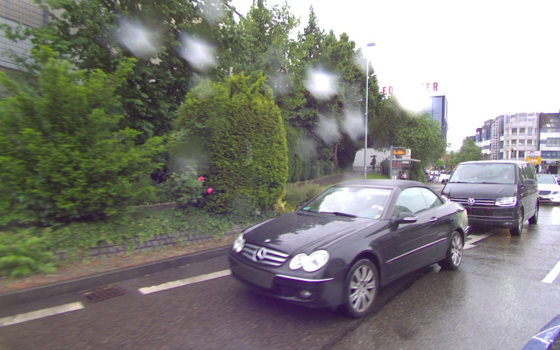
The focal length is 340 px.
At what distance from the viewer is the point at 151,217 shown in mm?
6693

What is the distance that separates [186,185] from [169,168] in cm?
140

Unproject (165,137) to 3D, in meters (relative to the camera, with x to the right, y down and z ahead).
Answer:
(-2.49, -0.78, 7.22)

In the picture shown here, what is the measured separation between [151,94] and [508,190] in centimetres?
1131

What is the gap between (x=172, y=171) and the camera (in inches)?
313

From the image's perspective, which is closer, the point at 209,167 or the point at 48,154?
the point at 48,154

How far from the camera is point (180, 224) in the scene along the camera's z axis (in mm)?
6589

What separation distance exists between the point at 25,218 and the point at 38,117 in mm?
1871

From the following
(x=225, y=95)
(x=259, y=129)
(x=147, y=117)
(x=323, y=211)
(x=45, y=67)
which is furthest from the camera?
(x=147, y=117)

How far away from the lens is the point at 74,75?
5829 millimetres

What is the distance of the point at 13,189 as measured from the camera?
5000 mm

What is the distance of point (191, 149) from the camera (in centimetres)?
744

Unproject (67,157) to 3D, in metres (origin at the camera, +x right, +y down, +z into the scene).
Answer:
(-3.46, -0.28, 5.39)

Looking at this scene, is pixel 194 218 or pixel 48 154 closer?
pixel 48 154

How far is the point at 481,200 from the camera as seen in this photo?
8.53 m

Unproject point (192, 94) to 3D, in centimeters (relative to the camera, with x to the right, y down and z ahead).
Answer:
(-213, -189, 809)

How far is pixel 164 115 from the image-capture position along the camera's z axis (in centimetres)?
1236

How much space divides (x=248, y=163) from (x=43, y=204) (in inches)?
154

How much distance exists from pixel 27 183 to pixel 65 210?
685 millimetres

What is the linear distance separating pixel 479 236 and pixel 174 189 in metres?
7.16

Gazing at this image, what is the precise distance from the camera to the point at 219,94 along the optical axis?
7.45 m

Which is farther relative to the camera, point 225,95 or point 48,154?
point 225,95

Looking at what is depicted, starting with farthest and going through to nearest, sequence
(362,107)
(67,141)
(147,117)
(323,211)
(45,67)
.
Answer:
(362,107) > (147,117) > (67,141) > (45,67) > (323,211)
